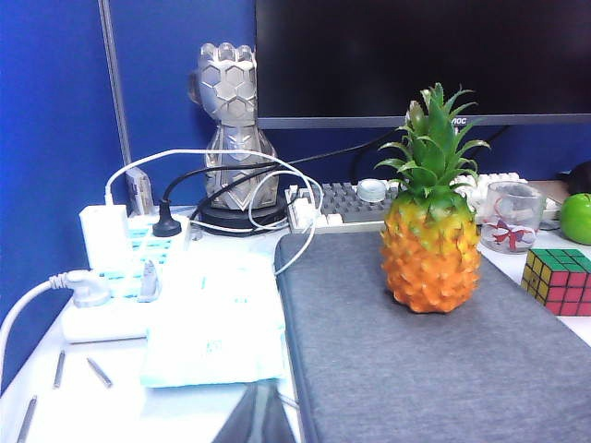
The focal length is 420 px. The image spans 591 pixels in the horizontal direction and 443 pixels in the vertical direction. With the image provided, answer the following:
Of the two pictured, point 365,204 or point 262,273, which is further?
point 365,204

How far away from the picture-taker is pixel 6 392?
360 millimetres

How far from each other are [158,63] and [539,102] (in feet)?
1.977

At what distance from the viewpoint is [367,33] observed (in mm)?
594

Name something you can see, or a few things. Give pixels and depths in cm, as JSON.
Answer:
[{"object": "cube", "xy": [560, 280], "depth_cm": 45.3}]

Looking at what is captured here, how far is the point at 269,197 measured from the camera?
2.223 feet

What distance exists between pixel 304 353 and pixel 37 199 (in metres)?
0.313

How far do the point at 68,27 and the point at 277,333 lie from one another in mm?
456

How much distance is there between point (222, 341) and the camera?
0.349 m

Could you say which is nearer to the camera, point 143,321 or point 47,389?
point 47,389

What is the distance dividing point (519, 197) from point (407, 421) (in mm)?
399

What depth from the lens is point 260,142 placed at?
659 mm

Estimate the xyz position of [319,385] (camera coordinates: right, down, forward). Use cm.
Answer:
(1.3, 12.8, 33.0)

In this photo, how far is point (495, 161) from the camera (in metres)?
0.814

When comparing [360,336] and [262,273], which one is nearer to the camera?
[360,336]

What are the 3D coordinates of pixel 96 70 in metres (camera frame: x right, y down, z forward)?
(-0.297, -0.218, 0.604)

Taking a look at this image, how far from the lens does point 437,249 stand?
0.401 m

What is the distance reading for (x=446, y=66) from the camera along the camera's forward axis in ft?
2.033
